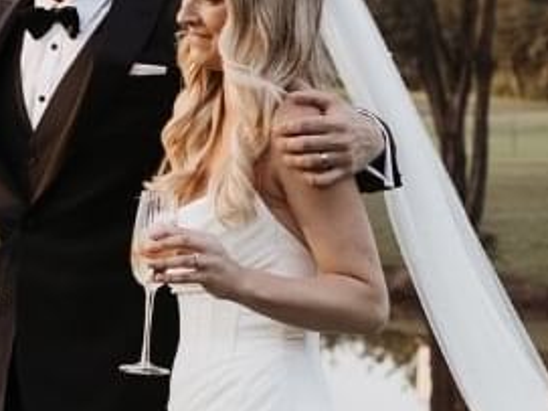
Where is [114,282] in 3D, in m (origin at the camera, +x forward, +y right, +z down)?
(5.49, -0.35, 0.17)

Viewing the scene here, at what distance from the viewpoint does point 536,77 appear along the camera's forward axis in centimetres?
5739

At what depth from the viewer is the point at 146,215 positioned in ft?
15.4

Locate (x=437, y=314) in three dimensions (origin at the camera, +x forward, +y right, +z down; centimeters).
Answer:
(569, 37, 25)

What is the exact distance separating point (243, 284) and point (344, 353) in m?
17.7

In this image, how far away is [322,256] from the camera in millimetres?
5017

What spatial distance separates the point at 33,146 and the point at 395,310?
1921 cm

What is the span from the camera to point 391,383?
2018 cm

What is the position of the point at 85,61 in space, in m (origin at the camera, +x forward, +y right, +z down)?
(5.50, -0.41, -0.32)

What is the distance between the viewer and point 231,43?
16.5 ft

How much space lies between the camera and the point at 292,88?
5.09 meters

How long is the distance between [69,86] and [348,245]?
850 mm

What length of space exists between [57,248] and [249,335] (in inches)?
22.2

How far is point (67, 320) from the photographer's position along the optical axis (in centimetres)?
550

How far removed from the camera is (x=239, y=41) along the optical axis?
5045 millimetres

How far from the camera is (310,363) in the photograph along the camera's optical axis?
5.25 meters
